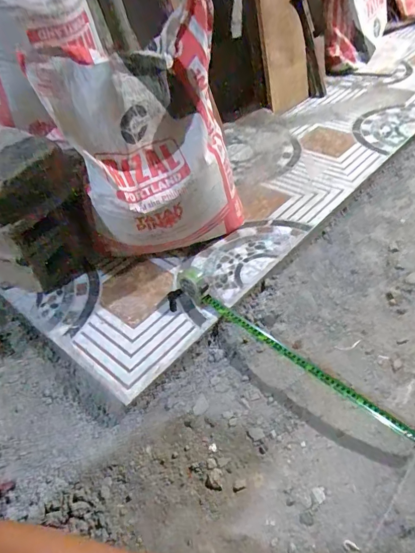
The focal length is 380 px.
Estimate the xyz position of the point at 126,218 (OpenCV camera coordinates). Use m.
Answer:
(-0.155, -0.109, 0.747)

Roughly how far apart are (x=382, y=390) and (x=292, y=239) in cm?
40.0

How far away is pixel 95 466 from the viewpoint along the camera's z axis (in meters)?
0.606

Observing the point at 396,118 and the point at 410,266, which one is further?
the point at 396,118

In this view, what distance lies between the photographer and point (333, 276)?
2.857 ft

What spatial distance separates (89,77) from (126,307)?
415mm

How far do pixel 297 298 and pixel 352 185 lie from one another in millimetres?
420

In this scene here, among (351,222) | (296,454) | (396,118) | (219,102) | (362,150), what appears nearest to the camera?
(296,454)

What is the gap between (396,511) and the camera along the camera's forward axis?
49.3cm

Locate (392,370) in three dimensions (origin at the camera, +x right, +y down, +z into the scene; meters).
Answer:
(0.345, 0.175, 0.687)

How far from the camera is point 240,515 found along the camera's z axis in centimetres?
53.2

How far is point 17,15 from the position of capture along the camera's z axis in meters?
0.796

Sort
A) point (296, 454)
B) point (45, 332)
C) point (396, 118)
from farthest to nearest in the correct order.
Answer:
point (396, 118) > point (45, 332) > point (296, 454)

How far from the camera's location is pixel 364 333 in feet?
2.494

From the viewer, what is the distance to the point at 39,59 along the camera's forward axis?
2.099 ft

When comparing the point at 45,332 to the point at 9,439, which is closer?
the point at 9,439

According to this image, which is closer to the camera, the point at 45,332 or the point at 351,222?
the point at 45,332

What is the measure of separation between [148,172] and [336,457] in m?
0.607

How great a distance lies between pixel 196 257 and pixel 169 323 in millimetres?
196

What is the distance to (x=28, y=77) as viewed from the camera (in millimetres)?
658

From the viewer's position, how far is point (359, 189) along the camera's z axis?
3.432 ft

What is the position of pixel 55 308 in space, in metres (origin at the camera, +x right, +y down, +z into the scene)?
(-0.330, 0.072, 0.833)

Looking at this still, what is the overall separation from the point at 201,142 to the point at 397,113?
35.38 inches
